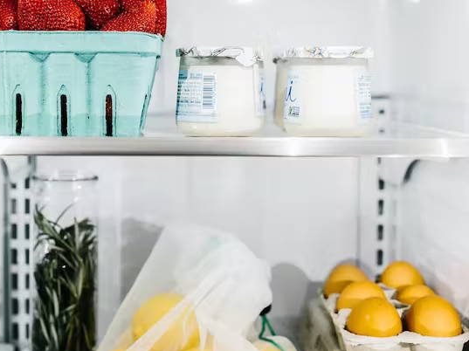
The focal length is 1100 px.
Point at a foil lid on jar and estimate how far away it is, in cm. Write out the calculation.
Location: (326, 52)
Edges: (274, 57), (373, 51)
Apparent size = sqrt((373 - 274)^2 + (57 - 51)^2) = 99 px
Physical size: about 7.5 cm
Depth = focal length * physical size / apparent size = 1100 * 7.5 / 99 = 83.3 cm
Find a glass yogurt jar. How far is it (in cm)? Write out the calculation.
Location: (325, 91)
Edges: (276, 86), (370, 95)
Apparent size = sqrt((370 - 276)^2 + (95 - 86)^2) = 94 px
Physical size: about 7.2 cm
Depth = focal length * physical size / apparent size = 1100 * 7.2 / 94 = 84.3 cm
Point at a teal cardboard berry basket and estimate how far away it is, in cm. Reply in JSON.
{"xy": [68, 81], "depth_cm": 83.3}
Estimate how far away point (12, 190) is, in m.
1.072
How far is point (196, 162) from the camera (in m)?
1.087
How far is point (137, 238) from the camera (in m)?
1.092
